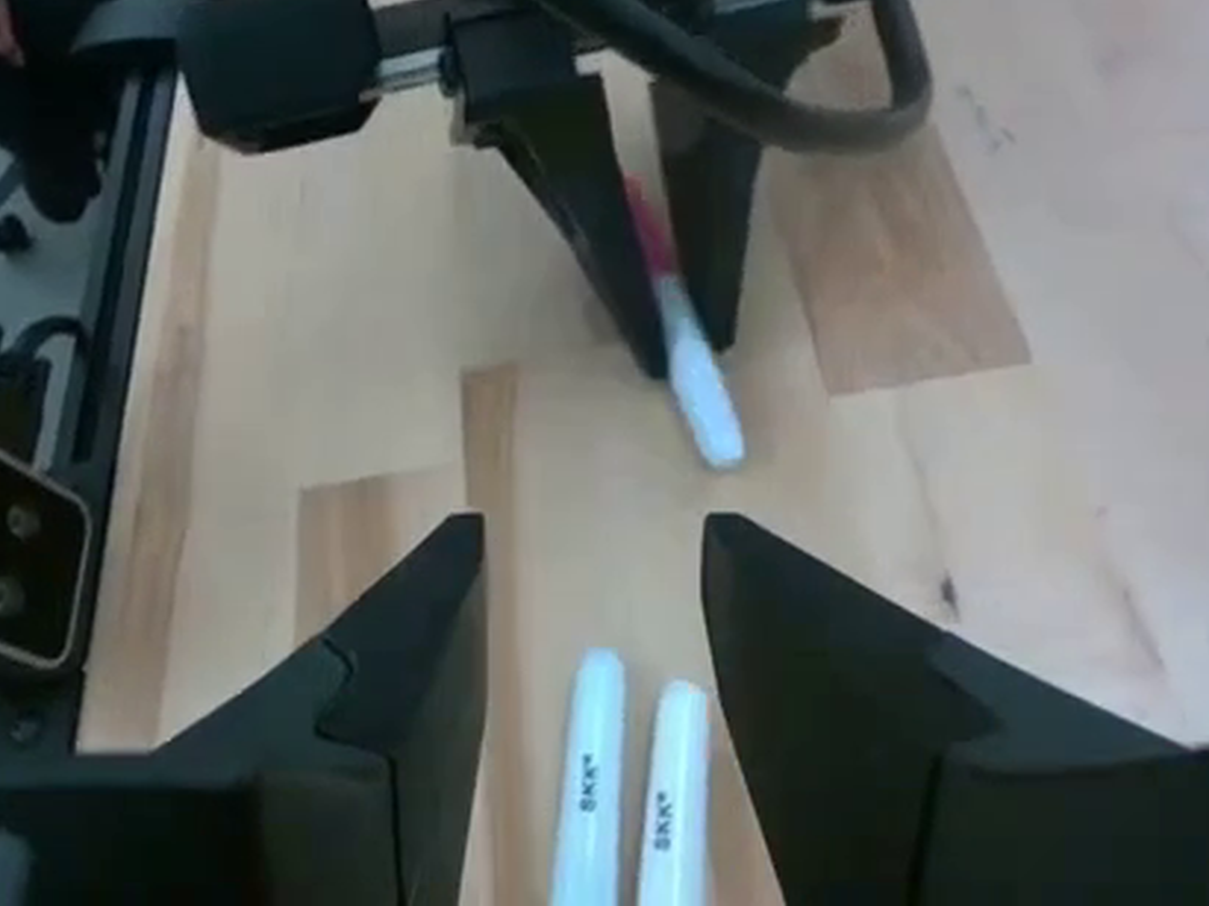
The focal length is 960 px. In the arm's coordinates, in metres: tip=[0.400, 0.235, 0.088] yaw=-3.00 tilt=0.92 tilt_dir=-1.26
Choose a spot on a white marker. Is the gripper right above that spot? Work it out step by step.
White marker: at (595, 725)
Going straight down, the gripper lands at: (667, 724)
Error right in the image ≈ -0.014 m
Error up in the image ≈ -0.001 m
Image right, in the arm's axes = (cos(yaw), sin(yaw)) = (cos(-3.00), sin(-3.00)) = (-0.990, -0.141)
Image up, in the arm's axes = (-sin(yaw), cos(yaw)) = (0.141, -0.990)
Move = error right · image right + error up · image up = -0.014 · (-0.990, -0.141) + (-0.001) · (0.141, -0.990) = (0.014, 0.003) m
Goal = tip + move = (0.400, 0.235) + (0.014, 0.003) = (0.414, 0.238) m
Length of the move = √(0.014² + 0.003²) = 0.014 m
Lined up (within 0.02 m)? 0.014 < 0.02, so yes
